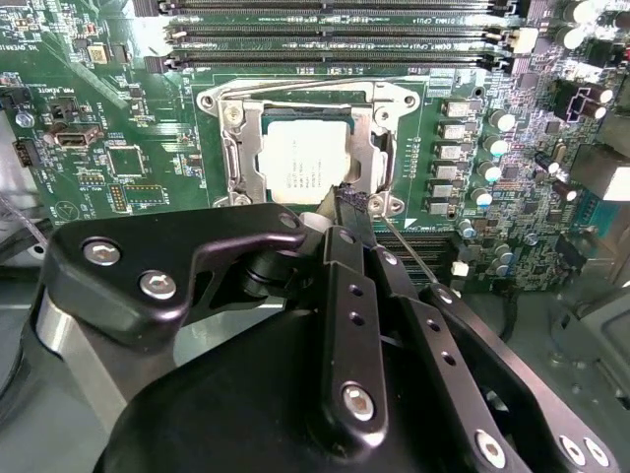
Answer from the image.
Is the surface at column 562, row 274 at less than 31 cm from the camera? yes
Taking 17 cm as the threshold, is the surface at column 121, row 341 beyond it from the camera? no
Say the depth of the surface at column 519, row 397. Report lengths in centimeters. 9.1 cm
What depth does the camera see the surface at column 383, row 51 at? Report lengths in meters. 0.168 m
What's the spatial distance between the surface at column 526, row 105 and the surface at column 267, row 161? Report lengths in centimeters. 12.6 cm
